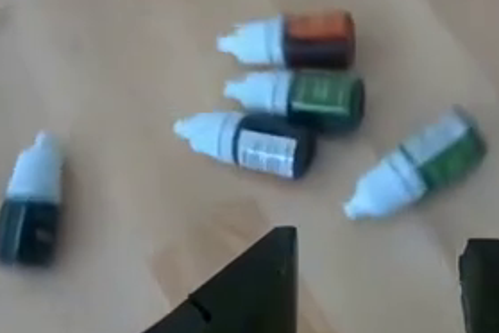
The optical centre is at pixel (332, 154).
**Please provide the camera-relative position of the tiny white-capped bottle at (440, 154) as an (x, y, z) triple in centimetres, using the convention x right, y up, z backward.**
(3.4, 0.0, -17.9)

